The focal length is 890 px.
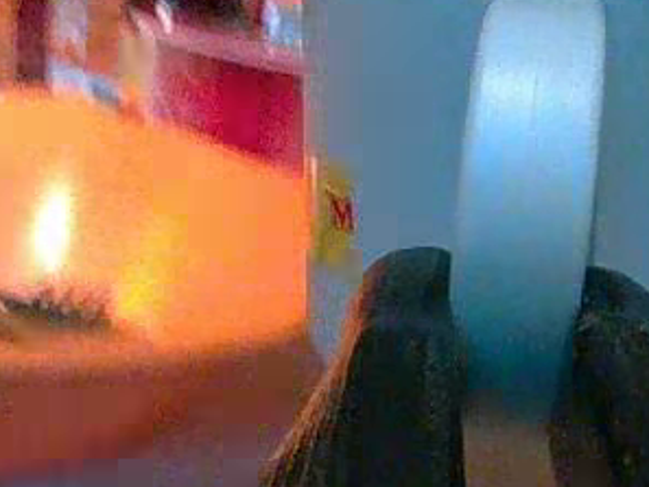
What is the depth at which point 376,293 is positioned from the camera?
0.292ft

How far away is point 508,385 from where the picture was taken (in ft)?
0.28

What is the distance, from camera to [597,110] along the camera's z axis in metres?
0.08

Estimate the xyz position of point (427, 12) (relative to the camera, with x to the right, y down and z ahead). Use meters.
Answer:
(0.013, -0.029, 0.109)

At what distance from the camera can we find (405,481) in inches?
2.43

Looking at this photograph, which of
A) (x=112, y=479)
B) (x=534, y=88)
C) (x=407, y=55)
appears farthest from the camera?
(x=112, y=479)

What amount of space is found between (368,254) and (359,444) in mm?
67

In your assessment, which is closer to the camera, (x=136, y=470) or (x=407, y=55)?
(x=407, y=55)

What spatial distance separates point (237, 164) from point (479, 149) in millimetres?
196

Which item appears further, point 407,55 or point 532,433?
point 407,55

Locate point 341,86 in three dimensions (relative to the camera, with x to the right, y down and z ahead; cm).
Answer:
(0.3, -2.3, 12.7)

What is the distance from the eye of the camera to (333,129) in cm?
13.3

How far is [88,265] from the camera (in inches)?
10.67

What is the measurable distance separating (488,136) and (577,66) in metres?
0.01

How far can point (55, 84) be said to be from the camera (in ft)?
1.89

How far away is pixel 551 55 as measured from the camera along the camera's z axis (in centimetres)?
8.9

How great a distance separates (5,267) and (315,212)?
0.15m

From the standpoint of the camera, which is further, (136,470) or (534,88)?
(136,470)

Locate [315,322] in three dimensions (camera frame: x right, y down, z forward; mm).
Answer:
(-1, 13, 151)

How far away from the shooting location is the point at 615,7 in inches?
3.93

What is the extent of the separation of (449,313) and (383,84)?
4.5cm

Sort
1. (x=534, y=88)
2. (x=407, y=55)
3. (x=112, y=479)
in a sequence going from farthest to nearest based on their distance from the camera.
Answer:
(x=112, y=479) > (x=407, y=55) > (x=534, y=88)

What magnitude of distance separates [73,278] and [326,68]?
0.16m
